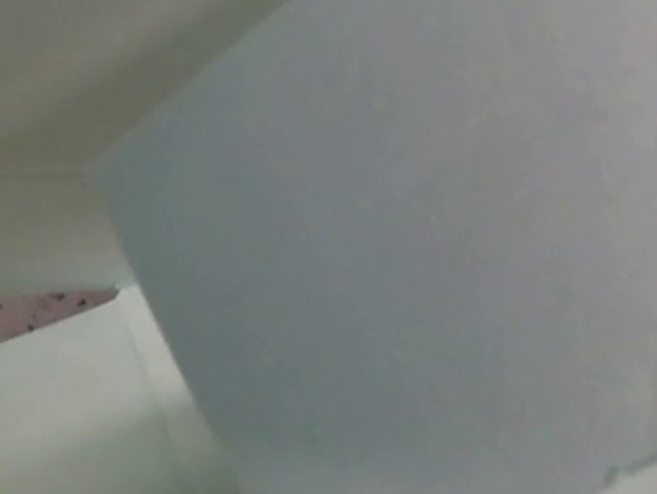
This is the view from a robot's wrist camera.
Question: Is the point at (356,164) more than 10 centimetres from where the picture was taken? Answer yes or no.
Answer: No.

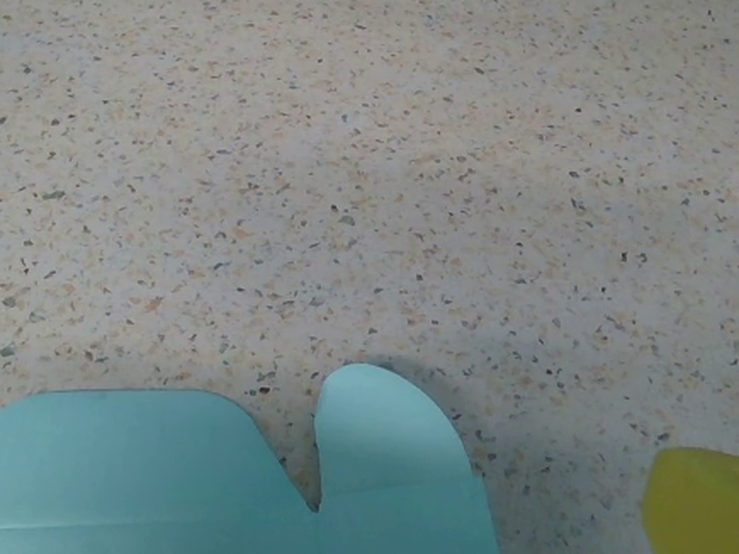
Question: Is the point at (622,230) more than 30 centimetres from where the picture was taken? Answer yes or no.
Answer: No.

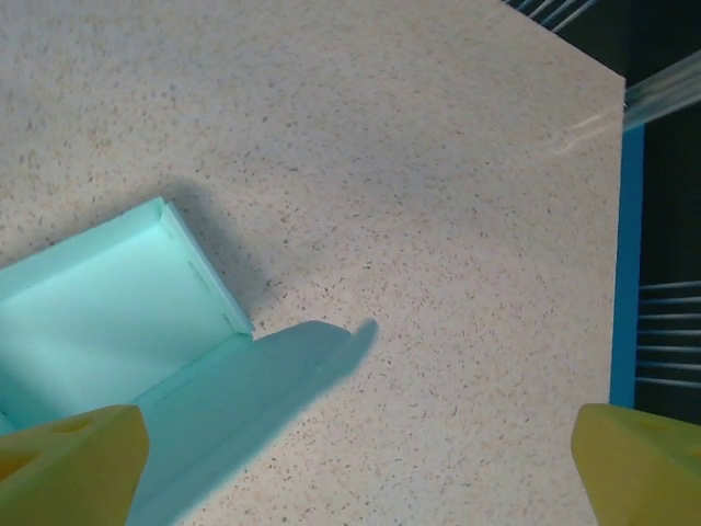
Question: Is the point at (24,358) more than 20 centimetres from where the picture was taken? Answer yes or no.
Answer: Yes.

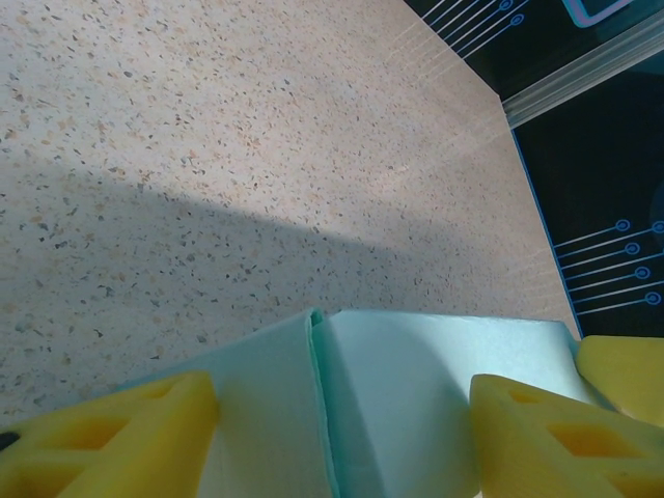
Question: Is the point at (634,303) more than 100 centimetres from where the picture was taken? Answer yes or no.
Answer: No.

